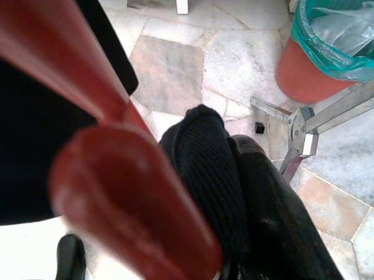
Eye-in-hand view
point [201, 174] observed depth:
3 inches.
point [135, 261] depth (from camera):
3 inches.
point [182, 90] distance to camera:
28 inches.
